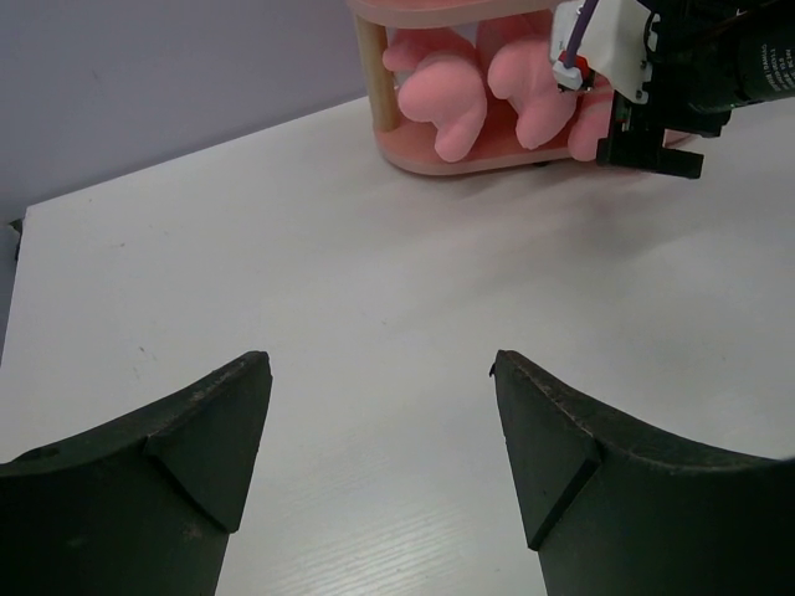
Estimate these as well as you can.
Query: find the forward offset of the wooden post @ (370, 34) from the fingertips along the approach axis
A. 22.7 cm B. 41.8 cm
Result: B.
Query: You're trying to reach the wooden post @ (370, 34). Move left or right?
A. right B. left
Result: B.
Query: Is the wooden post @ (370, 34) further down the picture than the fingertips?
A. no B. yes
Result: A.
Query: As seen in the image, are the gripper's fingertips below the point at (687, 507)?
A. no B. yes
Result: A.
